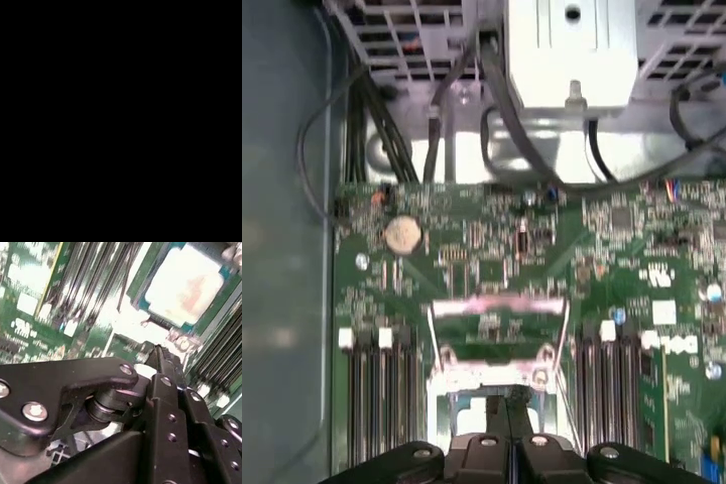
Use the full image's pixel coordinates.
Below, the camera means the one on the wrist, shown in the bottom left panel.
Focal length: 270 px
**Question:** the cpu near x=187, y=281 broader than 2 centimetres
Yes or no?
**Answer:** Yes

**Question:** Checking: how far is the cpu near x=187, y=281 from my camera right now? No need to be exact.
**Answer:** 0.18 metres from the camera.

